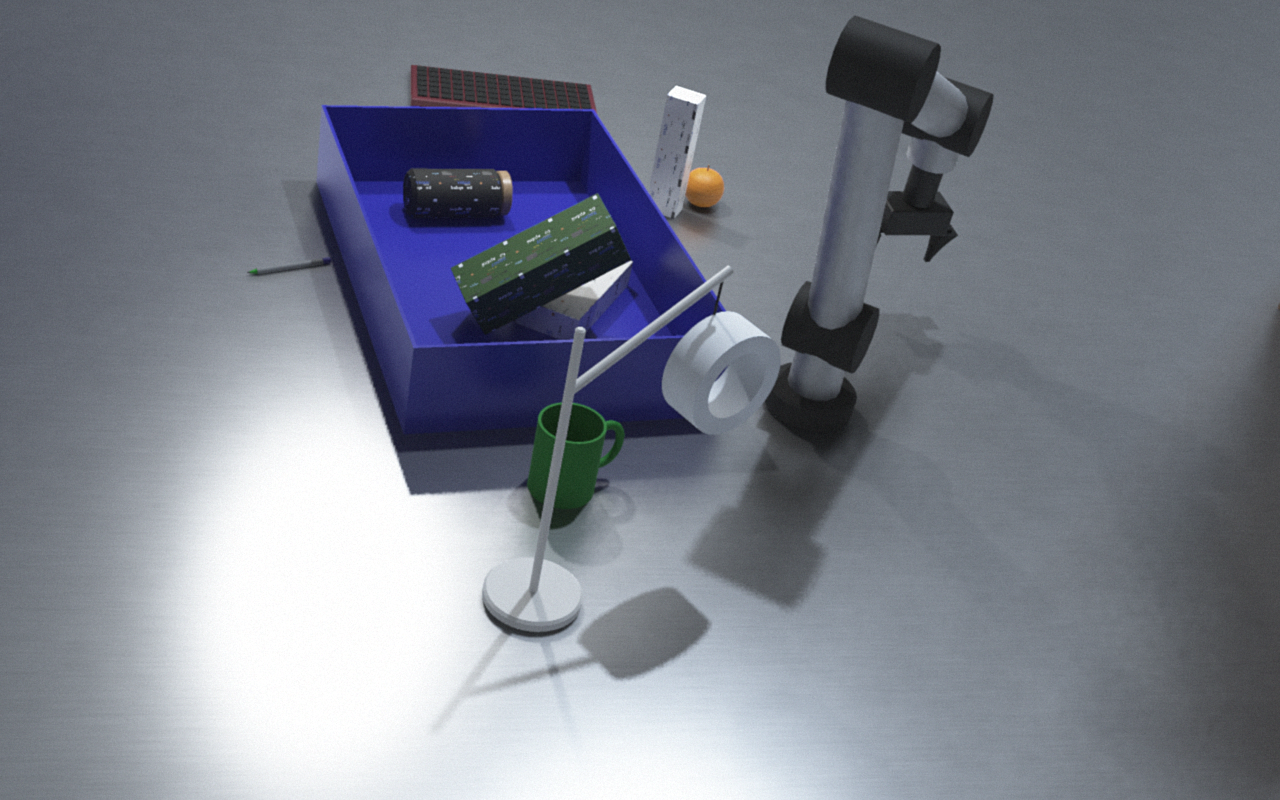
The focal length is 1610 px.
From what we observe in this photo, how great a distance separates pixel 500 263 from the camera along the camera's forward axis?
2.008m

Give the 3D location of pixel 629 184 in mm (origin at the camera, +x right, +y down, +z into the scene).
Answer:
(-15, -300, 2241)

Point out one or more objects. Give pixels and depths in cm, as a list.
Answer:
- mug (575, 454): 174.8 cm
- jar (457, 193): 223.1 cm

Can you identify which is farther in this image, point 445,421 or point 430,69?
point 430,69

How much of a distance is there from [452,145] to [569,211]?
378mm

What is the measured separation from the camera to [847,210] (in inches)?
70.65

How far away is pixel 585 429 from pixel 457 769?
1.563 feet

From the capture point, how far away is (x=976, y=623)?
175.3 cm

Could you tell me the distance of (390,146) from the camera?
229.9 centimetres

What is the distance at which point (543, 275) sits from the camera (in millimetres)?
2001

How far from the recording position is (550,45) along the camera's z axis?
9.344ft

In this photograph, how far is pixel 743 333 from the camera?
1.579 metres

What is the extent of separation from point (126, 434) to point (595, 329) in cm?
62.0

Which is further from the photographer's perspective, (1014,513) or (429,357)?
(1014,513)

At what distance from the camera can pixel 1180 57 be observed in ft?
11.078

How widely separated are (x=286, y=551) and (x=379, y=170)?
82.0cm

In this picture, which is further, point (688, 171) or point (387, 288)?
point (688, 171)

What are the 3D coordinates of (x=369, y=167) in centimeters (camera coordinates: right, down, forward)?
(-38.7, -33.3, 230.8)
